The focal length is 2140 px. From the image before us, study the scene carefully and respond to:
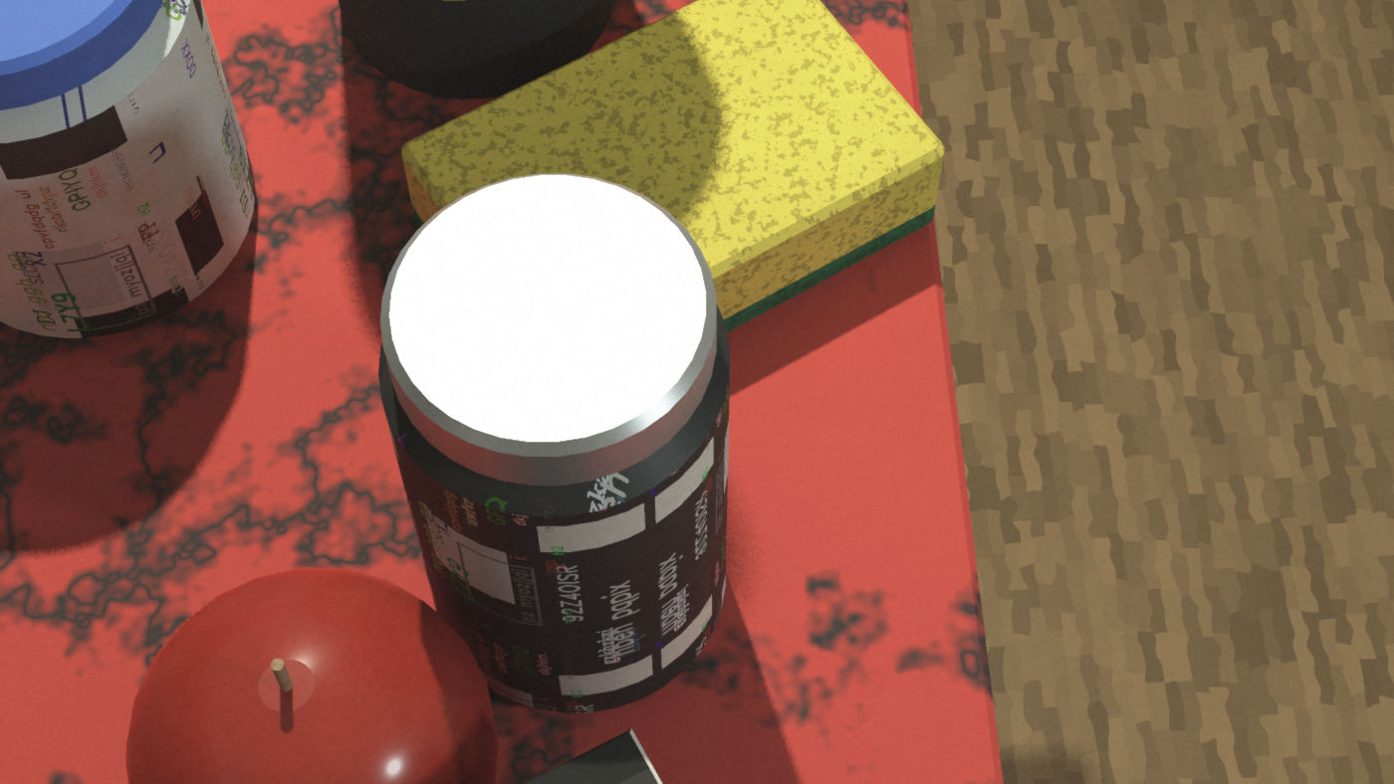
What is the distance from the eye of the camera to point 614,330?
1.279ft

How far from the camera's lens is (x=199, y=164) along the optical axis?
0.503m

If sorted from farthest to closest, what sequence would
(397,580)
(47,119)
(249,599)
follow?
(397,580) > (47,119) > (249,599)

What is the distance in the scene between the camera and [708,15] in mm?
546

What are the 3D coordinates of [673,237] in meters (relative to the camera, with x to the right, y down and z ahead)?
(-0.004, -0.029, 0.400)

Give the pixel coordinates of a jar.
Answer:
(563, 435)

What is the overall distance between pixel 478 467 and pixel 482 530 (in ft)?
0.069

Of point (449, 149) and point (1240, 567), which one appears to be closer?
point (449, 149)

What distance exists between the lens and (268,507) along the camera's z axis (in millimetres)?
510

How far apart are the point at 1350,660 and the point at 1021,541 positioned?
0.728ft

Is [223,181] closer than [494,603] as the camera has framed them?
No

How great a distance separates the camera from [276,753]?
1.334 ft

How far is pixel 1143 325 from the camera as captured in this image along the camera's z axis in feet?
4.920

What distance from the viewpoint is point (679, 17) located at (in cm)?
54.5

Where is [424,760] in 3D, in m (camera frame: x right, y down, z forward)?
(-0.053, 0.072, 0.416)

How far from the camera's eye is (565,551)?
0.406 metres

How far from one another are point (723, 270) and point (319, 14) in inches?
6.06

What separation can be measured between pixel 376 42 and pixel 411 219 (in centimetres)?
5.1
